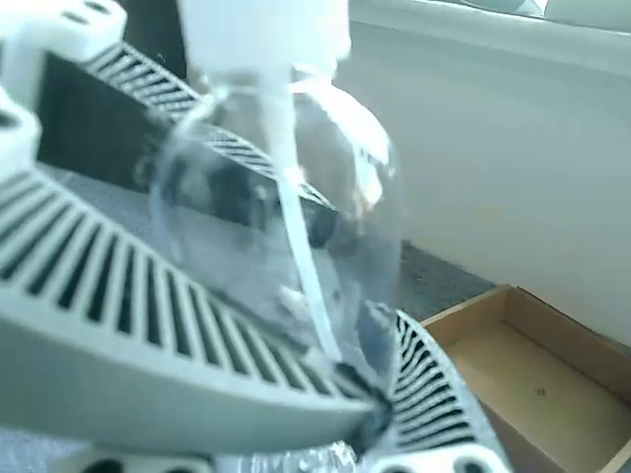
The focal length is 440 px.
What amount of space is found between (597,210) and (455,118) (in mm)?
164

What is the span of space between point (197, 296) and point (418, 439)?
67 millimetres

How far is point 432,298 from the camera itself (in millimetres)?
463

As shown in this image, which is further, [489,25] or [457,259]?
[457,259]

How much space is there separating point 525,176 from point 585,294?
13.7 centimetres

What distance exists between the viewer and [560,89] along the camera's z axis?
16.01 inches

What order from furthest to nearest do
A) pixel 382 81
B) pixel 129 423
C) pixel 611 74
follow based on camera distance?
pixel 382 81
pixel 611 74
pixel 129 423

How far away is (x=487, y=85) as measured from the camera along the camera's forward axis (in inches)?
17.40

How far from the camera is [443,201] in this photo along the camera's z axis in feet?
1.69

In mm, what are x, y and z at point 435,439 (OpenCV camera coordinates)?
(27, 51, 113)

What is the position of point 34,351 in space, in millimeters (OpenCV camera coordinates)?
(-35, 14, 54)

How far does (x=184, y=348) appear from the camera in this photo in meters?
0.08

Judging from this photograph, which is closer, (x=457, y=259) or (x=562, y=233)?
(x=562, y=233)

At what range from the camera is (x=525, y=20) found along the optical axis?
39.5 cm

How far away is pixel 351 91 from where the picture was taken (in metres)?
0.53

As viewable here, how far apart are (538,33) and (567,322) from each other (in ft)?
0.87

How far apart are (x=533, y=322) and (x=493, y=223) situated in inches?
4.44

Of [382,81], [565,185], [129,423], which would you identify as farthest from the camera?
[382,81]

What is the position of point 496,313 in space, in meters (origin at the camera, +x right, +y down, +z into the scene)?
(0.175, 0.080, 0.460)

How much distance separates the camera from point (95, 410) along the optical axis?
2.31 inches

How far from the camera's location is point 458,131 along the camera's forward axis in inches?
18.71

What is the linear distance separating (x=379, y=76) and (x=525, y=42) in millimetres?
156
